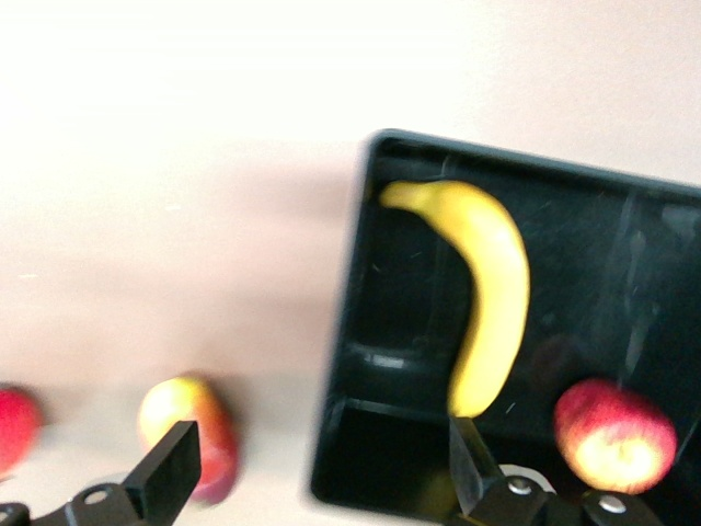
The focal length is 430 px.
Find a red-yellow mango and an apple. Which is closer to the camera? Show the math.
Red-yellow mango: at (219, 452), depth ≈ 35.5 cm
Apple: at (615, 434), depth ≈ 29.8 cm
Comparison: 29.8 < 35.5
Closer: apple
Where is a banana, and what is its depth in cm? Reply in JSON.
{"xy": [495, 295], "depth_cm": 27.5}
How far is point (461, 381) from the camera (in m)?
0.316
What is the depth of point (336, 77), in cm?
28.0
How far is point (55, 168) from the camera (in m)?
0.315
